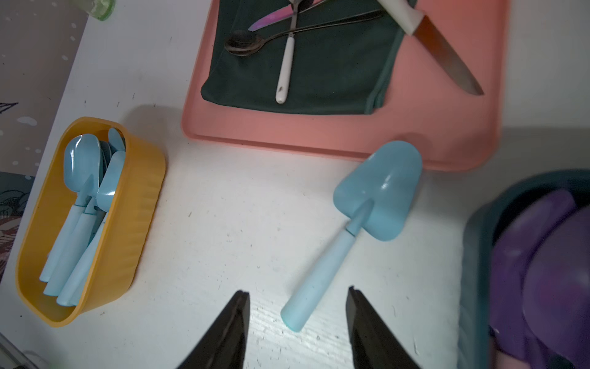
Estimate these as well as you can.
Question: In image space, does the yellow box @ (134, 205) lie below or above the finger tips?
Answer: In the picture, the yellow box @ (134, 205) is above the finger tips.

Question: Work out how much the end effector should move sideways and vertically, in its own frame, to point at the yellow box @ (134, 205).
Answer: Move 217 millimetres to the left and 60 millimetres down.

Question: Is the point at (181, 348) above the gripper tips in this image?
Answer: No.

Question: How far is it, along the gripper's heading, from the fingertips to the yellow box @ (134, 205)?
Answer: 169 millimetres forward.

